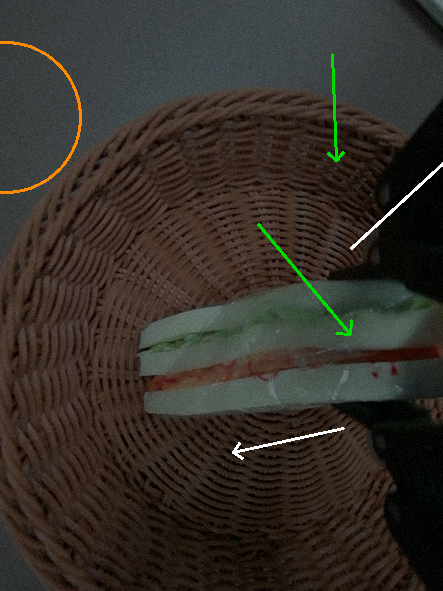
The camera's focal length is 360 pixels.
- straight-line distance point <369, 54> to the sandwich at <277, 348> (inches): 10
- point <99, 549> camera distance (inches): 7
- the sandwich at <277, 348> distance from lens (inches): 5
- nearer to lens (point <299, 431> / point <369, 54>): point <299, 431>
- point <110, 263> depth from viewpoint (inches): 8
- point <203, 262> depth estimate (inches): 8
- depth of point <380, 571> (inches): 8
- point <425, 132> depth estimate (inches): 4
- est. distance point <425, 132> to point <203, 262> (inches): 6
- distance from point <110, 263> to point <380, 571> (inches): 9
